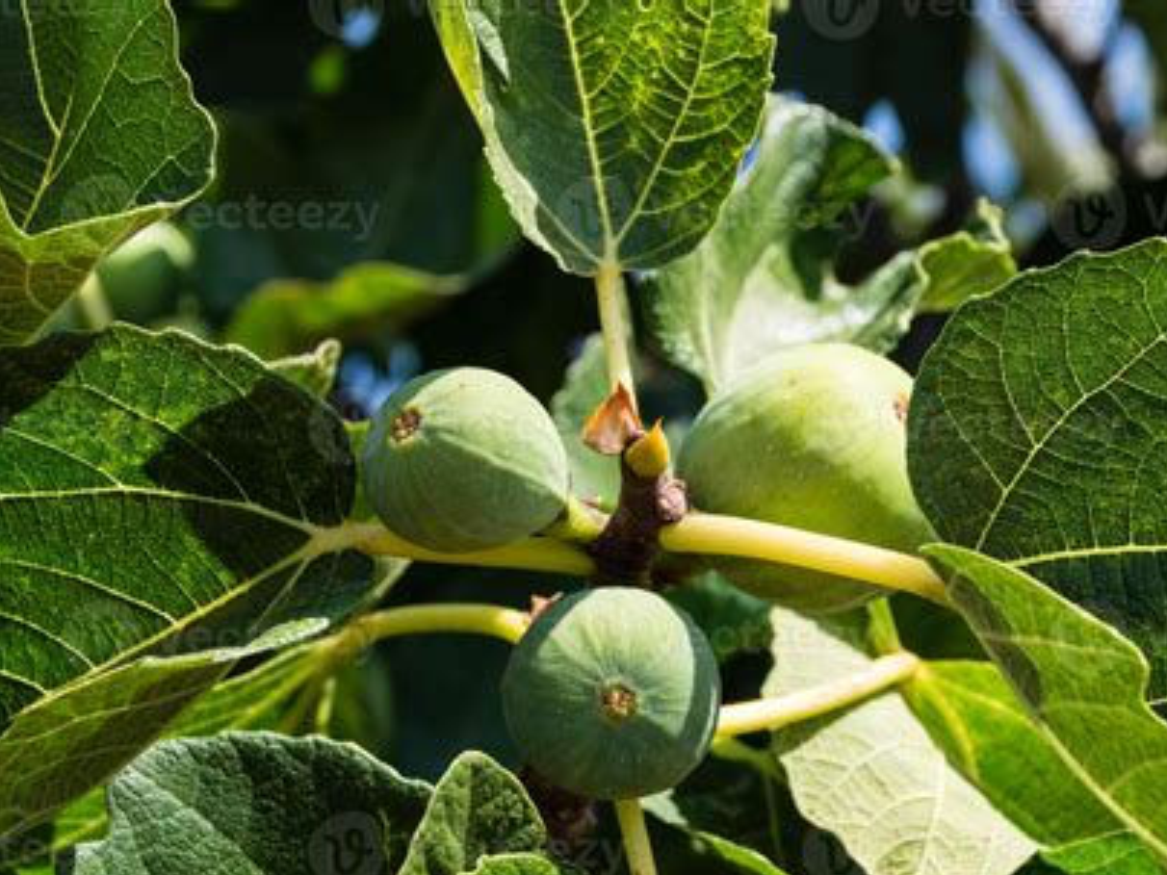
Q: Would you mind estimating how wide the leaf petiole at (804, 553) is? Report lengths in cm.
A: 0.6cm
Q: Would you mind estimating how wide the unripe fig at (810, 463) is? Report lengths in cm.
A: 4.2cm
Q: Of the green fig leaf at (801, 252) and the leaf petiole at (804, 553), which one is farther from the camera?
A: the green fig leaf
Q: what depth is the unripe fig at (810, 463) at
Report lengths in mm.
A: 505mm
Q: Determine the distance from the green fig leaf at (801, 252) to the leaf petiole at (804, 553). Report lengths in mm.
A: 153mm
